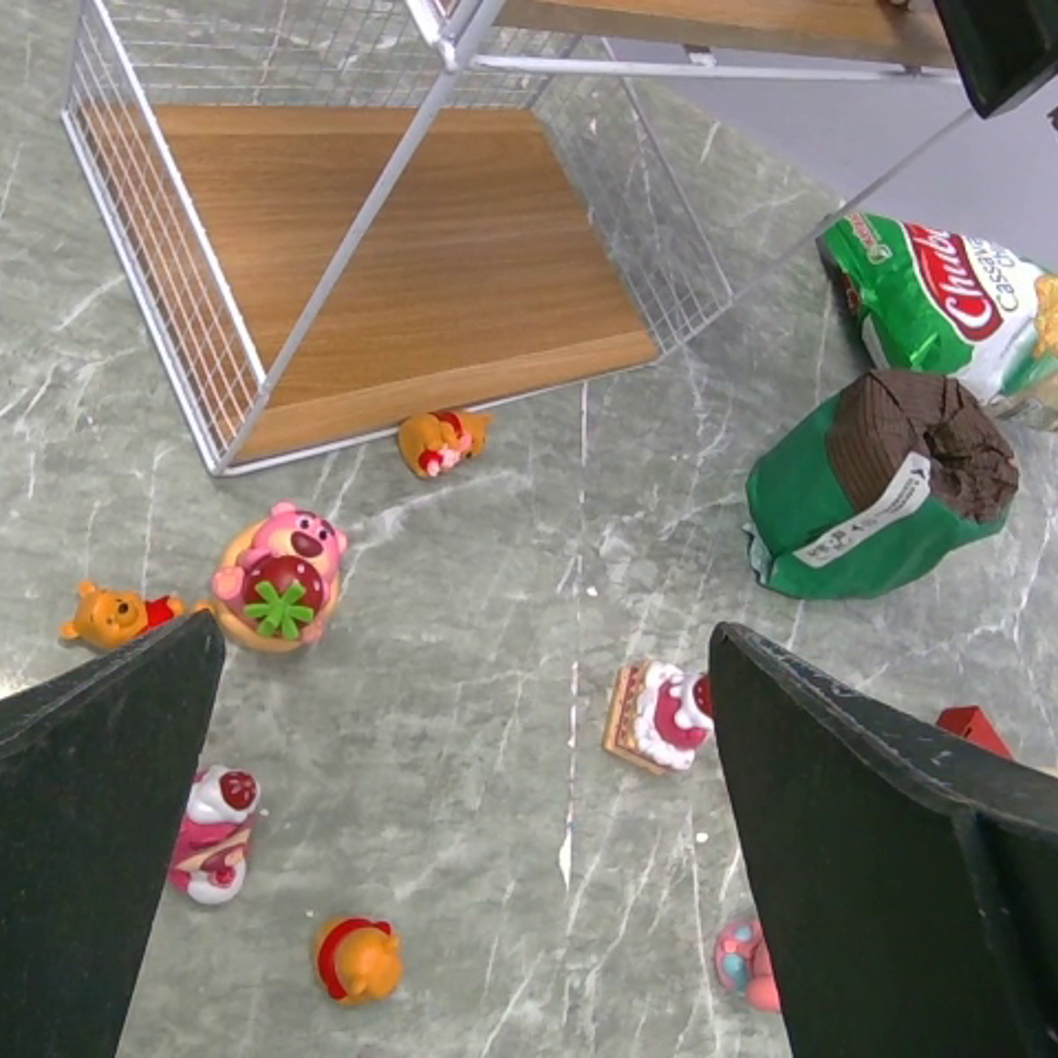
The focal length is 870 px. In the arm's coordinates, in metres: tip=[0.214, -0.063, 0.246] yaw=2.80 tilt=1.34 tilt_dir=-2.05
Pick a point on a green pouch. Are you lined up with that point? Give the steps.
Green pouch: at (898, 474)
Spot straight below the gripper: (168, 791)
Offset right in the picture ≈ 0.331 m
Offset up in the picture ≈ 0.179 m
Picture right, in the arm's axes = (cos(yaw), sin(yaw)) = (cos(2.80), sin(2.80)) = (-0.942, 0.335)
Picture up, in the arm's axes = (-sin(yaw), cos(yaw)) = (-0.335, -0.942)
Move = offset right · picture right + offset up · picture up = 0.331 · (-0.942, 0.335) + 0.179 · (-0.335, -0.942) = (-0.372, -0.058) m
Target = tip + move = (0.214, -0.063) + (-0.372, -0.058) = (-0.158, -0.121) m
Length of the move = √((-0.372)² + (-0.058)²) = 0.376 m
Lined up (within 0.02 m)? 0.376 ≥ 0.02, so no
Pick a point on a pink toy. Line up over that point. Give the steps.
Pink toy: at (217, 827)
Spot straight below the gripper: (168, 791)
Offset right in the picture ≈ 0.006 m
Offset up in the picture ≈ -0.018 m
Picture right, in the arm's axes = (cos(yaw), sin(yaw)) = (cos(2.80), sin(2.80)) = (-0.942, 0.335)
Picture up, in the arm's axes = (-sin(yaw), cos(yaw)) = (-0.335, -0.942)
Move = offset right · picture right + offset up · picture up = 0.006 · (-0.942, 0.335) + (-0.018) · (-0.335, -0.942) = (0.000, 0.019) m
Target = tip + move = (0.214, -0.063) + (0.000, 0.019) = (0.214, -0.044) m
Length of the move = √(0.000² + 0.019²) = 0.019 m
Lined up before moving (within 0.02 m)? 0.019 < 0.02, so yes
